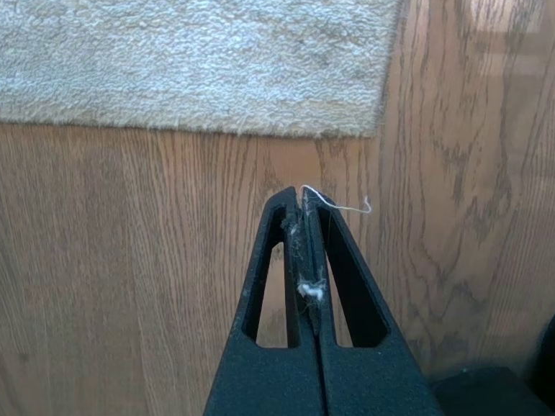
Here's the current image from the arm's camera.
<question>dist the spot at column 415, row 29 to the spot at column 247, row 183 (cm)? No need to be exact.</question>
<answer>20 cm</answer>
<question>dist the spot at column 102, row 189 to the spot at column 471, row 383 (cm)? No need to be exact.</question>
<answer>43 cm</answer>
<question>dist the spot at column 501, row 310 to the spot at column 99, row 50 (cm)? No need to be exact.</question>
<answer>48 cm</answer>
<question>Compare the spot at column 99, row 50 with the spot at column 471, row 383: which one is closer to the camera?</question>
<answer>the spot at column 99, row 50</answer>
